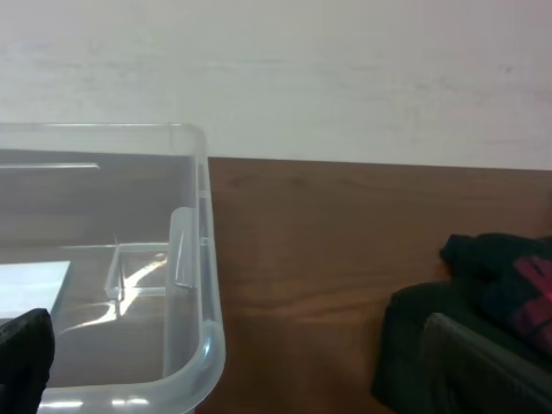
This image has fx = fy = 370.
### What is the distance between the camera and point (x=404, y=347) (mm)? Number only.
256

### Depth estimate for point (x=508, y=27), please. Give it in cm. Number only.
54.8

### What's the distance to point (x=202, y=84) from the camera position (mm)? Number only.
543

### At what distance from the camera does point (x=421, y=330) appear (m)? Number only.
0.260

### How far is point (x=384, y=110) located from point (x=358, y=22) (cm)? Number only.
13.6

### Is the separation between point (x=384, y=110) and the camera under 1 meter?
Yes.

